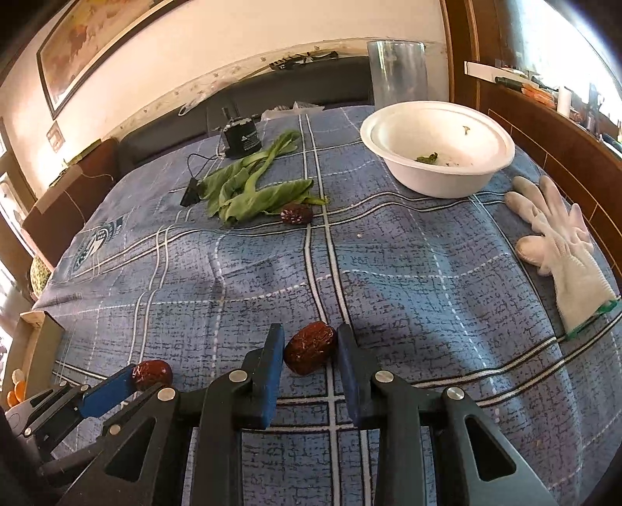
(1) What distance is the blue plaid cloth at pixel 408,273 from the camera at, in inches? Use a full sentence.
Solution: The range from the camera to the blue plaid cloth at pixel 408,273 is 5.4 inches.
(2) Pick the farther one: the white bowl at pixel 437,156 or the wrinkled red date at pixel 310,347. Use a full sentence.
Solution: Looking at the white bowl at pixel 437,156 and the wrinkled red date at pixel 310,347, the one further back is the white bowl.
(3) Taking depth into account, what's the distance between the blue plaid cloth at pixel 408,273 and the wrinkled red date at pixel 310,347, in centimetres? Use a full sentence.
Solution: The vector from the blue plaid cloth at pixel 408,273 to the wrinkled red date at pixel 310,347 has a length of 7.4 centimetres.
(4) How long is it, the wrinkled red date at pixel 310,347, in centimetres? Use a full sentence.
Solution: The longest visible dimension of the wrinkled red date at pixel 310,347 is 3.0 centimetres.
